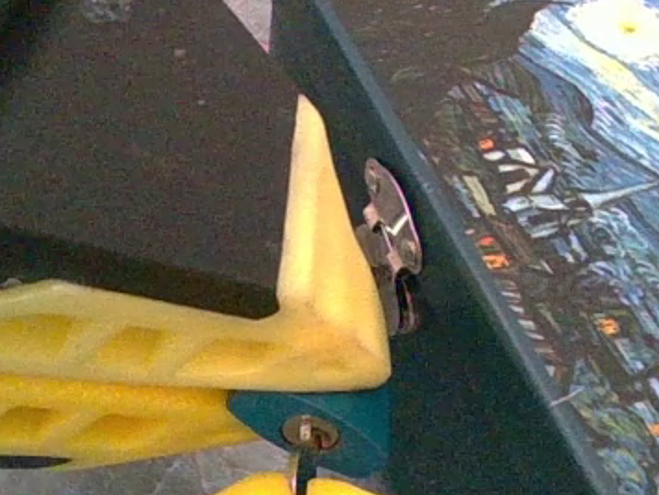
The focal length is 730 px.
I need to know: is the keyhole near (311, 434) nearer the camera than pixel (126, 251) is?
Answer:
no
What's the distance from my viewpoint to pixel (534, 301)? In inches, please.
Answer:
around 4.4 inches
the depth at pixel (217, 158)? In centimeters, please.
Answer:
around 7.6 centimeters
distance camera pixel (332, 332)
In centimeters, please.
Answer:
around 8.4 centimeters
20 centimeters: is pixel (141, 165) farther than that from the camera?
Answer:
no
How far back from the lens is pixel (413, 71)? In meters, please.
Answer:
around 0.143 meters
